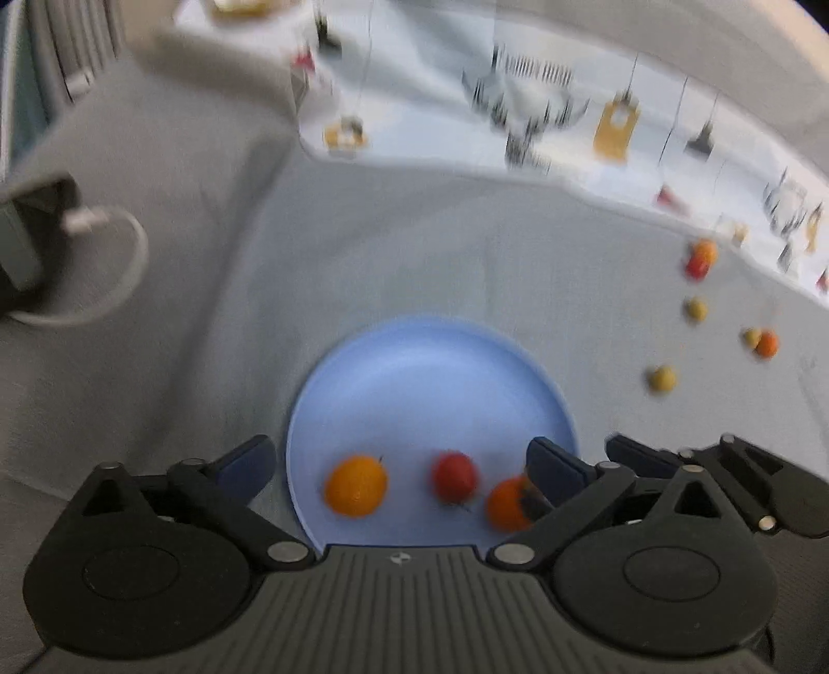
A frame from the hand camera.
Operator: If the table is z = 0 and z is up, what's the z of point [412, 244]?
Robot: 0.0 inches.
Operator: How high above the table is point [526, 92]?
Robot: 2.7 inches.
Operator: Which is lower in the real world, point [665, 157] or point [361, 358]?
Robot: Point [361, 358].
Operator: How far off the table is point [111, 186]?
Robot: 5.6 inches.
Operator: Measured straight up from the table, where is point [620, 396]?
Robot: 0.0 inches.
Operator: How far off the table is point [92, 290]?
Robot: 5.4 inches.
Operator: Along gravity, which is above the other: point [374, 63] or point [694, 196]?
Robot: Point [374, 63].
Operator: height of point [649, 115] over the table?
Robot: 4.0 inches.
